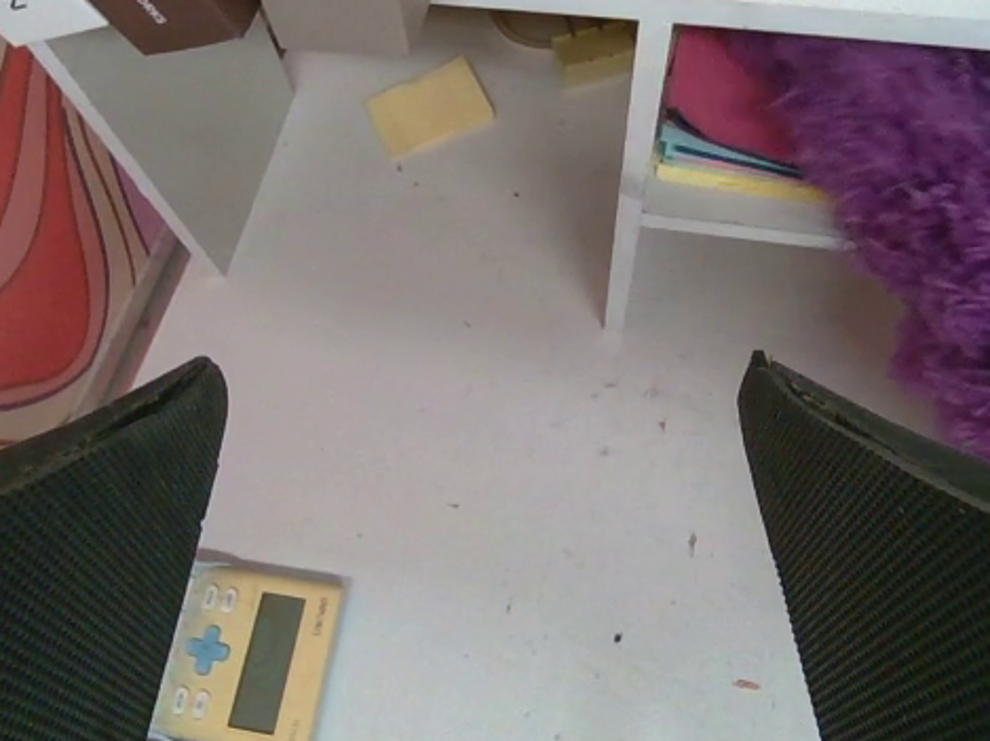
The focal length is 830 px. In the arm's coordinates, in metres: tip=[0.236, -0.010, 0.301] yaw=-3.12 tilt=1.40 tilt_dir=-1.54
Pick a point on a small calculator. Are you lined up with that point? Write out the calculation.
Small calculator: pixel (243, 680)
Spot straight below the gripper: (529, 615)
Offset right in the picture ~ -0.135 m
Offset up in the picture ~ -0.029 m
Picture right, in the arm's axes = (cos(yaw), sin(yaw)) = (cos(-3.12), sin(-3.12)) = (-1.000, -0.022)
Picture up, in the arm's axes = (-sin(yaw), cos(yaw)) = (0.022, -1.000)
Move = offset right * picture right + offset up * picture up = -0.135 * (-1.000, -0.022) + (-0.029) * (0.022, -1.000) = (0.134, 0.032) m
New position = tip + move = (0.236, -0.010) + (0.134, 0.032) = (0.370, 0.022) m
Length of the move = sqrt(0.134**2 + 0.032**2) = 0.138 m
Lined up (within 0.02 m)? 0.138 >= 0.02, so no
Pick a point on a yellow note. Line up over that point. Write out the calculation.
Yellow note: pixel (435, 108)
Spot straight below the gripper: (529, 615)
Offset right in the picture ~ -0.054 m
Offset up in the picture ~ 0.317 m
Picture right, in the arm's axes = (cos(yaw), sin(yaw)) = (cos(-3.12), sin(-3.12)) = (-1.000, -0.022)
Picture up, in the arm's axes = (-sin(yaw), cos(yaw)) = (0.022, -1.000)
Move = offset right * picture right + offset up * picture up = -0.054 * (-1.000, -0.022) + 0.317 * (0.022, -1.000) = (0.061, -0.316) m
New position = tip + move = (0.236, -0.010) + (0.061, -0.316) = (0.297, -0.326) m
Length of the move = sqrt(0.061**2 + (-0.316)**2) = 0.322 m
Lined up already (within 0.02 m)? 0.322 >= 0.02, so no
